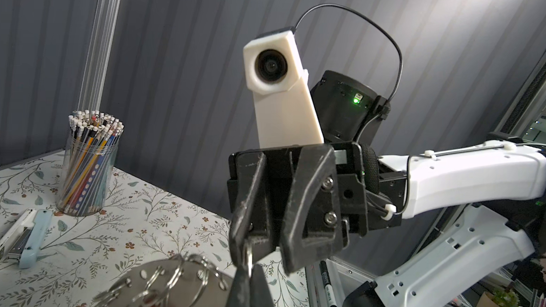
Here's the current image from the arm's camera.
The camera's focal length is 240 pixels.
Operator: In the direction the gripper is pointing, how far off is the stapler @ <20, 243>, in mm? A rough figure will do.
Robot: 201
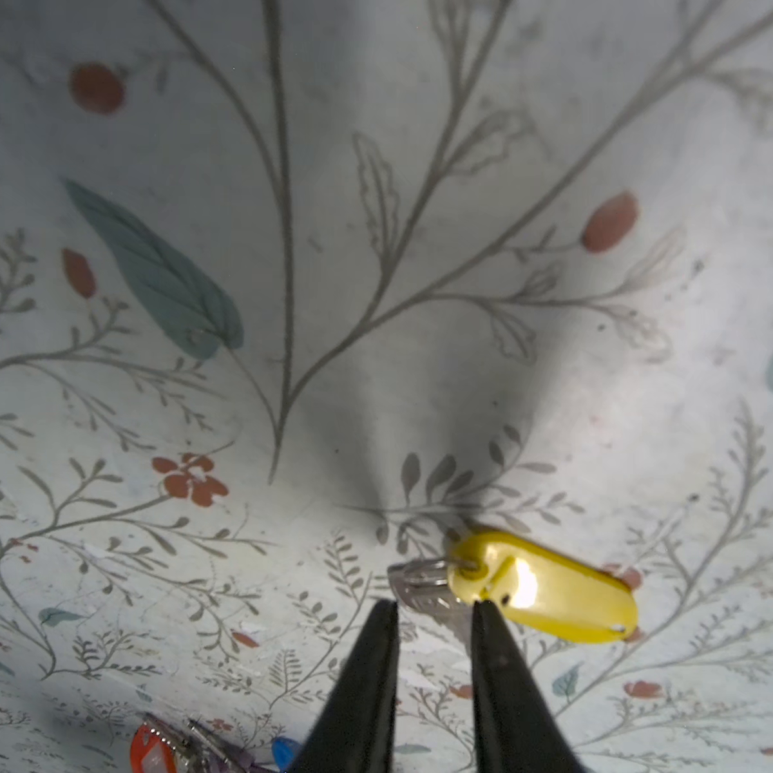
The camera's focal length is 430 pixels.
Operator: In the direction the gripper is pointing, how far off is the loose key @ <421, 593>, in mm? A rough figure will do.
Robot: 19
